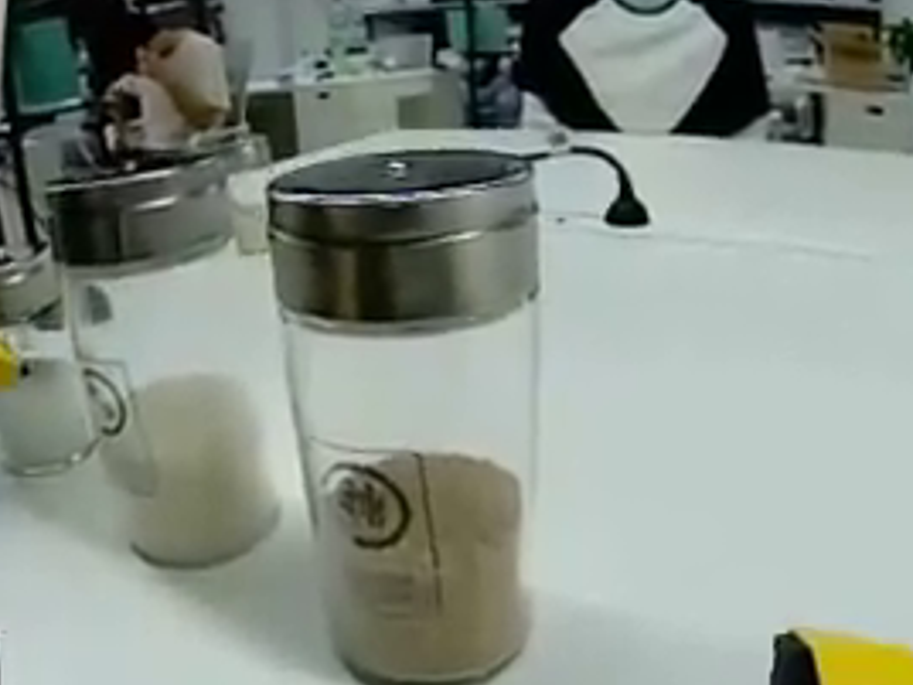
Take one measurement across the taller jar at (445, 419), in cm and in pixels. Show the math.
Real size ≈ 4.7 cm
Edges: (298, 419), (533, 419)
Apparent size = 533 - 298 = 235 px
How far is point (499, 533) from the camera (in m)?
0.148
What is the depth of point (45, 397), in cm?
25.6
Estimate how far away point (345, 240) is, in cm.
12.2
